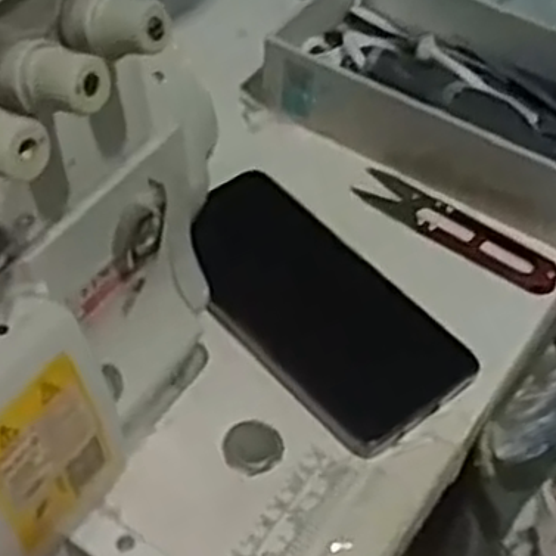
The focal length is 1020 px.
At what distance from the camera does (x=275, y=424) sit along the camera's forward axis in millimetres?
462

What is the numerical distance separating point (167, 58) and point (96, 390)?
0.509 ft

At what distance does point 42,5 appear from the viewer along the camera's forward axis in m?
0.323

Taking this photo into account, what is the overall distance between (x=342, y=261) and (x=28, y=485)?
213 mm

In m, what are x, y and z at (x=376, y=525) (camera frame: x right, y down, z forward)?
(0.041, 0.104, 0.430)

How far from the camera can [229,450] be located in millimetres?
450

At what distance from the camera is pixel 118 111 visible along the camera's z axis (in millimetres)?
369

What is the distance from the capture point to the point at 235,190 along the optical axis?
1.808 ft

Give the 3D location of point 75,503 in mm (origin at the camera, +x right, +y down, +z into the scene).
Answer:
(-78, 86, 391)

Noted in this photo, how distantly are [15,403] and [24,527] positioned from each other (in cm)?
5.2

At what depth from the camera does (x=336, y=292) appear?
1.687ft

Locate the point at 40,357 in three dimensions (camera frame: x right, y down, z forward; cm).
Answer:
(-8.3, 2.8, 35.7)

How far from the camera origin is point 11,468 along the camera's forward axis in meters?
0.354

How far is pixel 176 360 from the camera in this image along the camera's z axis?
1.529 feet

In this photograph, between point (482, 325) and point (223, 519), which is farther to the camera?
point (482, 325)

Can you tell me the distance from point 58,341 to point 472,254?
9.60 inches

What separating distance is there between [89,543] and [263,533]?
0.071 metres

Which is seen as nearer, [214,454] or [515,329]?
[214,454]

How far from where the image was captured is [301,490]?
438 millimetres

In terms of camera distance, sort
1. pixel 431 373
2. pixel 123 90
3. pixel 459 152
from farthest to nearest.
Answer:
pixel 459 152, pixel 431 373, pixel 123 90

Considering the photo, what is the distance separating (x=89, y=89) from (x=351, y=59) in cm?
32.1

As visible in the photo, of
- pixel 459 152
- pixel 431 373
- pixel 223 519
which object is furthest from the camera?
pixel 459 152
